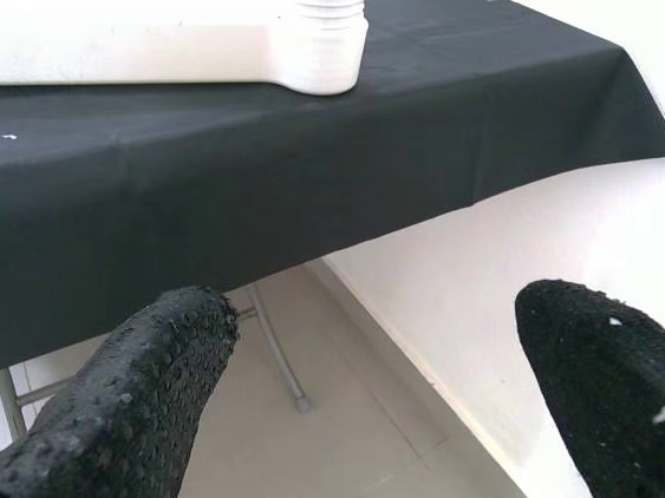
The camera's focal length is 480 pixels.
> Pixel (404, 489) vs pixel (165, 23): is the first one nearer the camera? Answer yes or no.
No.
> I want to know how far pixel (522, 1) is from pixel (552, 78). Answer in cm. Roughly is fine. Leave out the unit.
17
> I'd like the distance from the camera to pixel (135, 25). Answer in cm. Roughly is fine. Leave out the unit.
25
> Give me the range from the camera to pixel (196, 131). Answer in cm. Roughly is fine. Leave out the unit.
25
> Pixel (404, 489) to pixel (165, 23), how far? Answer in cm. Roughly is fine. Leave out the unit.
83
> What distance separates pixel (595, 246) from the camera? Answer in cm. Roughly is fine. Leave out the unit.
51
